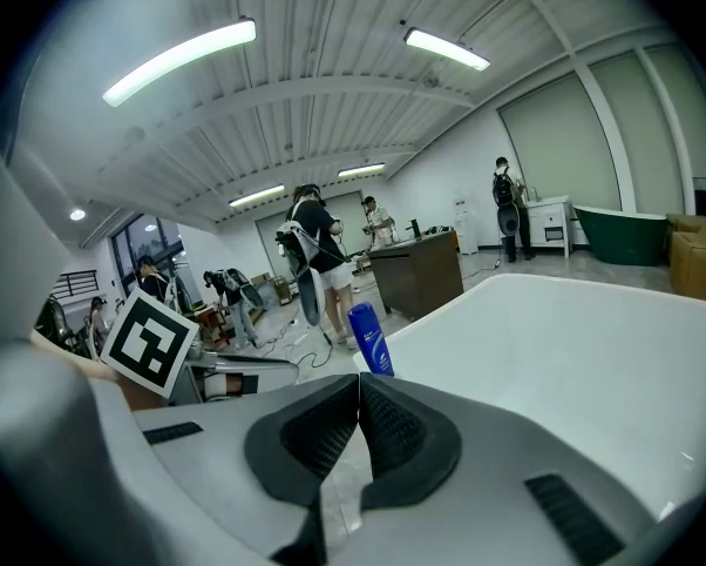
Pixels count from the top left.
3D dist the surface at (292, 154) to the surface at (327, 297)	289.5 cm
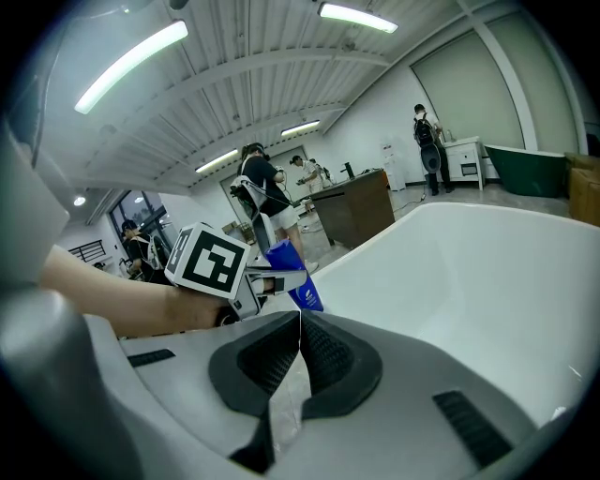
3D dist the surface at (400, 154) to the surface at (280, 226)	344.7 cm
